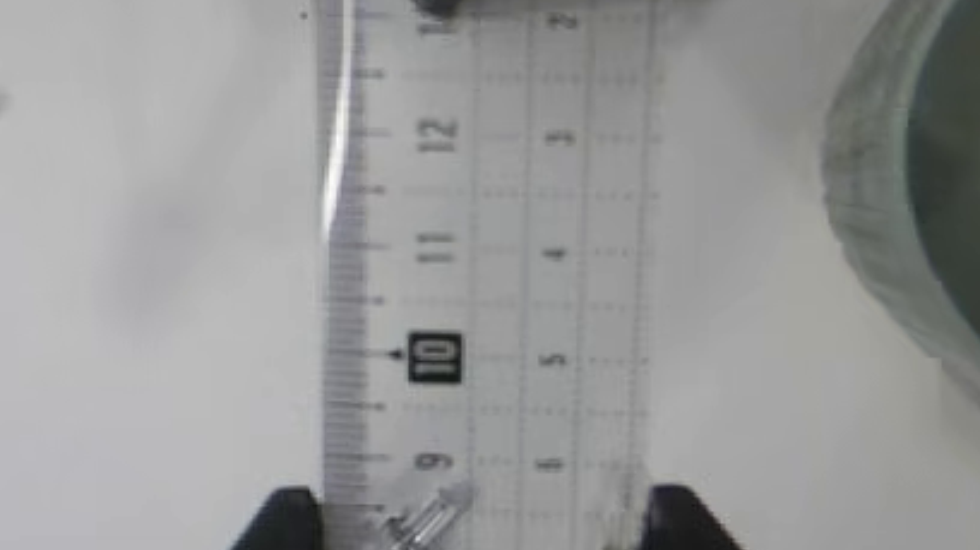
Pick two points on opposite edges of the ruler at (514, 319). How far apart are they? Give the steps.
True size: about 3.1 cm
Edges: (325, 319), (644, 319)
Apparent size = 644 - 325 = 319 px
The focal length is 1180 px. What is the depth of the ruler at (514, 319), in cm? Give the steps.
Depth = focal length * true size / apparent size = 1180 * 3.1 / 319 = 11.5 cm
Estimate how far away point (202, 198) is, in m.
0.244
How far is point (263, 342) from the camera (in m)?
0.245
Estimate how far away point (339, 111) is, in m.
0.110
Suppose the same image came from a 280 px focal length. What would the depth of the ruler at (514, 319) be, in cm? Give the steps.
Depth = focal length * true size / apparent size = 280 * 3.1 / 319 = 2.7 cm
